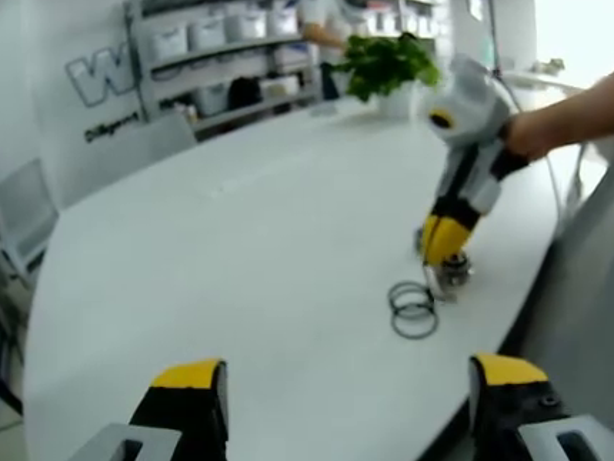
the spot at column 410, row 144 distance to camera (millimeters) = 689
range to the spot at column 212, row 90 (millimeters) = 2180
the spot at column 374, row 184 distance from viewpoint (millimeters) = 527
